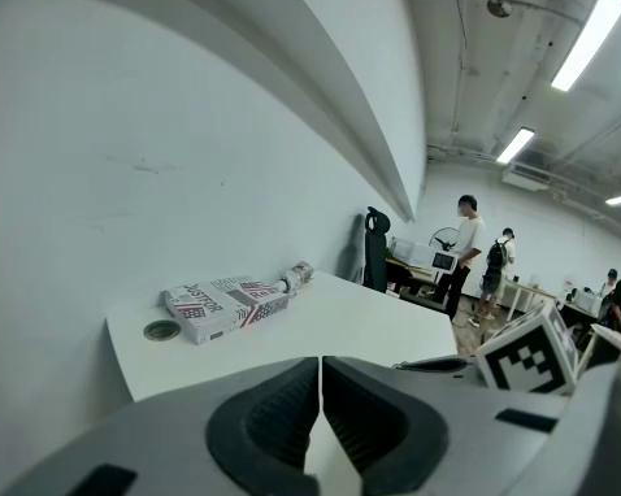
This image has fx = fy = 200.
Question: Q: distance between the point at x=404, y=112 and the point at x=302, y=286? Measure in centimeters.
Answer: About 148.2 cm apart.

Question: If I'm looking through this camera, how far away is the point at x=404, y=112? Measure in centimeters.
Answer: Close to 122.9 cm.

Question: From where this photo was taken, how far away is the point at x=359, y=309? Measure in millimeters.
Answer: Around 581 mm.

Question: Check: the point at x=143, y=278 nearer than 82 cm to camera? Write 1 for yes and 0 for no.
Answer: 1

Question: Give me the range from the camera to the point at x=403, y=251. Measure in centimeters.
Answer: The point at x=403, y=251 sits about 208.1 cm away.

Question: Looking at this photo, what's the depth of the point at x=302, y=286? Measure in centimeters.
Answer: 67.2 cm or so.

